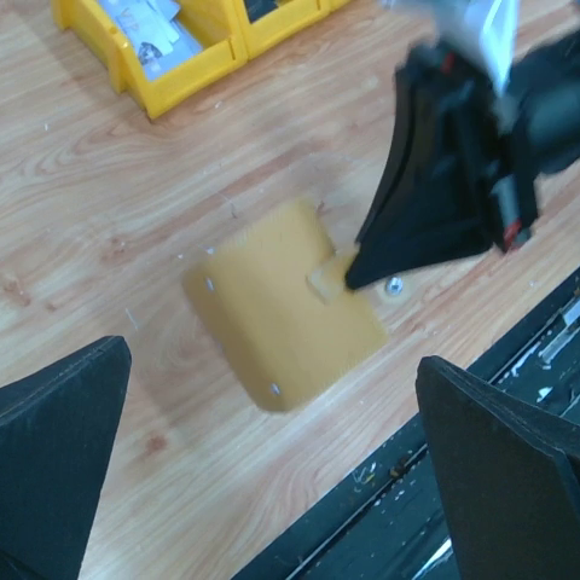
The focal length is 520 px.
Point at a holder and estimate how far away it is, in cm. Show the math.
Location: (284, 302)
Edges: (241, 231), (339, 379)
Apparent span = √((339 − 241)² + (379 − 231)²) = 178 px
Real span ≈ 10.1 cm
Distance = focal length × real span ÷ apparent span = 520 × 10.1 ÷ 178 = 29.5 cm
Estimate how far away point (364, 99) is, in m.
0.562
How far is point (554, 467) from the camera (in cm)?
7.4
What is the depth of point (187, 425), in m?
0.420
